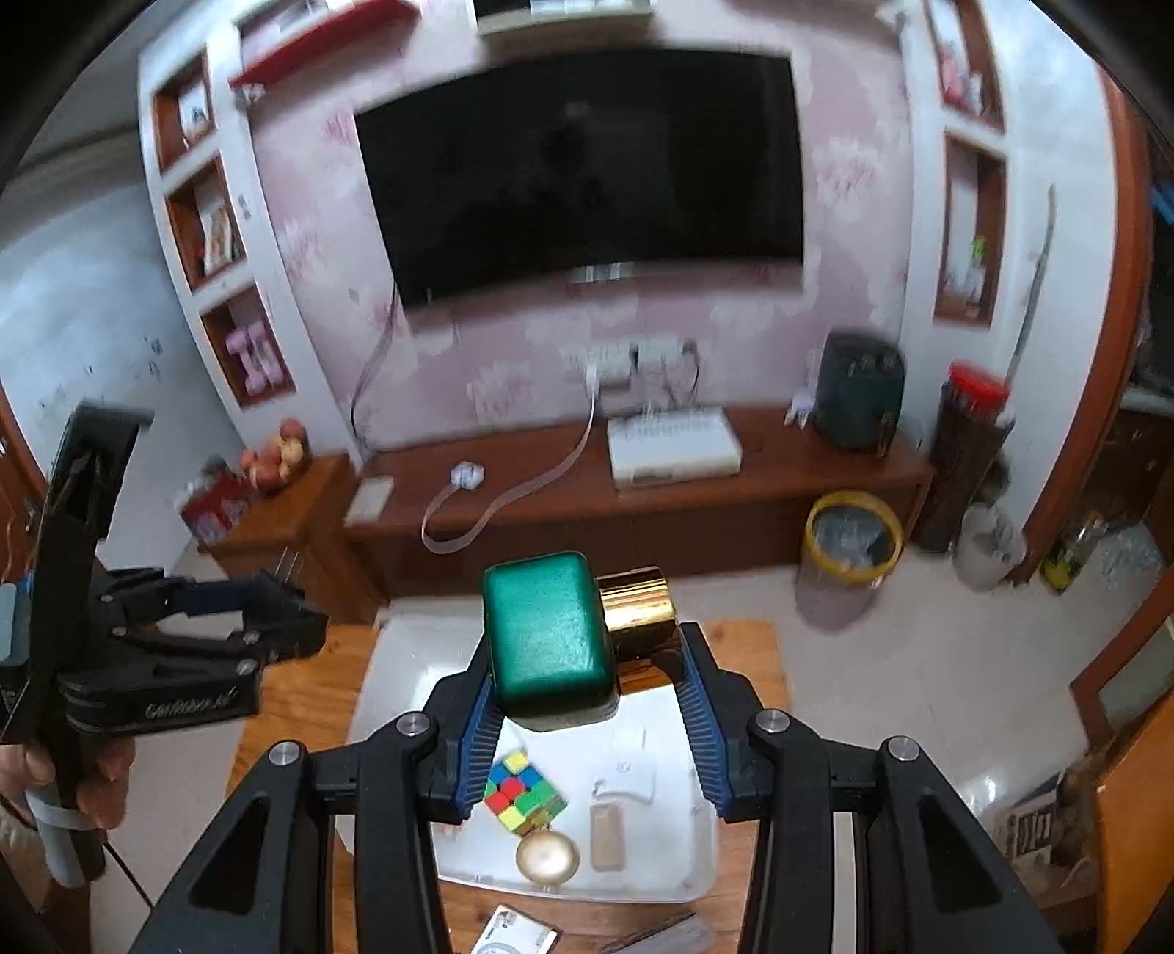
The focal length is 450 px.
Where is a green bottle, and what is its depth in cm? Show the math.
Position in the image: (547, 646)
Endpoints: (491, 652), (608, 632)
Size in pixels = sqrt((608 - 491)**2 + (652 - 632)**2) = 119 px
Physical size ~ 2.5 cm
Distance = focal length * physical size / size in pixels = 450 * 2.5 / 119 = 9.5 cm
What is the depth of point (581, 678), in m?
0.09
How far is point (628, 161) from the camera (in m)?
0.79
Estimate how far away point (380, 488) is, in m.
1.23
